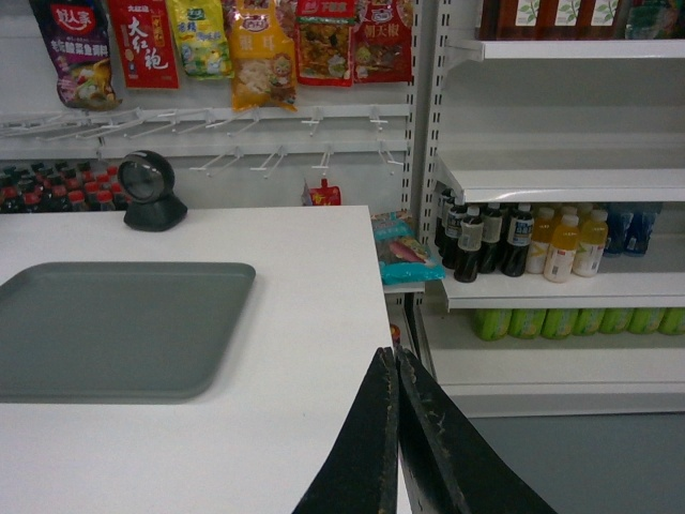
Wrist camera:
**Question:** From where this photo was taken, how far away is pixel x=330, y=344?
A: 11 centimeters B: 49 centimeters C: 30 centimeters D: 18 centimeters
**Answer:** B

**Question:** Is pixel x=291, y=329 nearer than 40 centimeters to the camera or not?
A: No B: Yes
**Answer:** A

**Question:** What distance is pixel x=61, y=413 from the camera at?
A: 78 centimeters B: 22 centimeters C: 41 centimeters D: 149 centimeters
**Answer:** C

